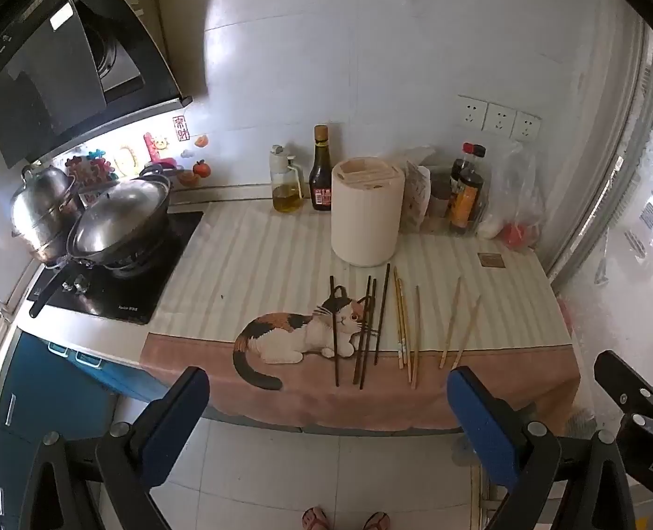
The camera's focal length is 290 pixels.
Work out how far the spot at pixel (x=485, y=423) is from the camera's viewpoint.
about 74mm
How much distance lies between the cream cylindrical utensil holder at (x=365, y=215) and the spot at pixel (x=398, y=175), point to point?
about 107mm
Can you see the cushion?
no
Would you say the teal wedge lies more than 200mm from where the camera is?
not in the image
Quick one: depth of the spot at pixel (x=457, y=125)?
about 610mm
